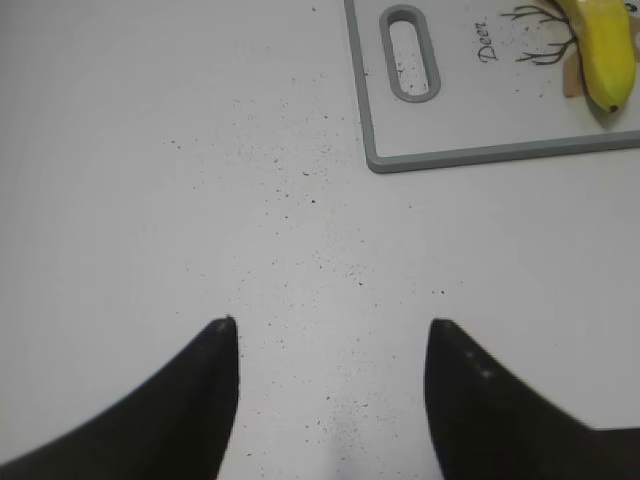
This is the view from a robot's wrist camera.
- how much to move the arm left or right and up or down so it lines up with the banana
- That's 20.5 centimetres right and 8.5 centimetres up.
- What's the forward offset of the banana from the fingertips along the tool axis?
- 30.6 centimetres from the fingertips.
